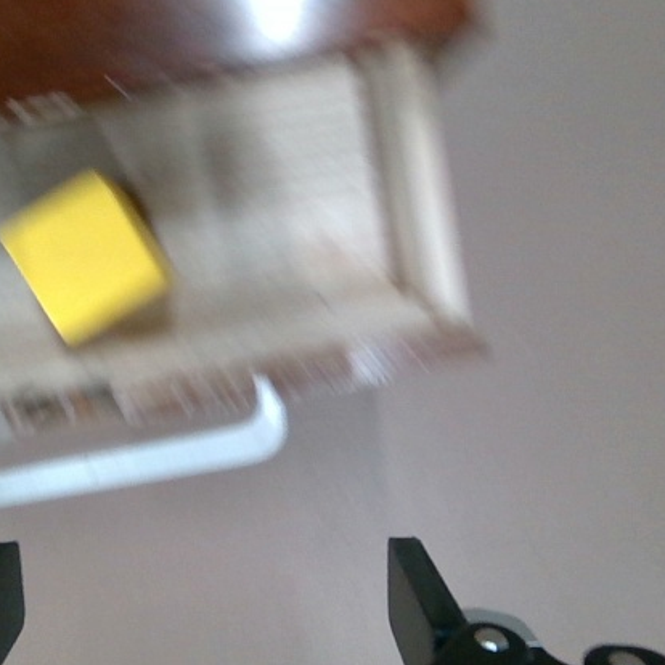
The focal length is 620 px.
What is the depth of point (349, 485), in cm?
42.2
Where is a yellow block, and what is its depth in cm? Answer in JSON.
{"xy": [90, 261], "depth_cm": 25.7}
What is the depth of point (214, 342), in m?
0.287
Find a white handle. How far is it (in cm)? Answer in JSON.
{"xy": [244, 442], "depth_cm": 41.5}
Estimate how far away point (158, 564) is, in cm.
42.7
